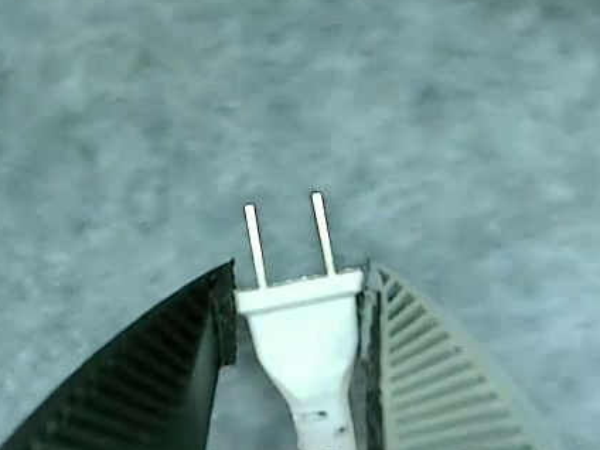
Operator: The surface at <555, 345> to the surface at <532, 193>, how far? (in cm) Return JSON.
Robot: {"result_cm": 2.7}
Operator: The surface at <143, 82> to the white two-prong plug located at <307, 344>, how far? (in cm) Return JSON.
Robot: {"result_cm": 5.4}
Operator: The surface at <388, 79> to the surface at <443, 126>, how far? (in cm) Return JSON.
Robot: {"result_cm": 1.2}
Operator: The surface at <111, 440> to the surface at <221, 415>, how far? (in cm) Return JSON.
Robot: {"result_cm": 3.9}
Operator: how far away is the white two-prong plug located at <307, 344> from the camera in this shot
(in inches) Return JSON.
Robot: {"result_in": 4.6}
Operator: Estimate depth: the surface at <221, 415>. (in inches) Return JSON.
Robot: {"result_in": 4.8}
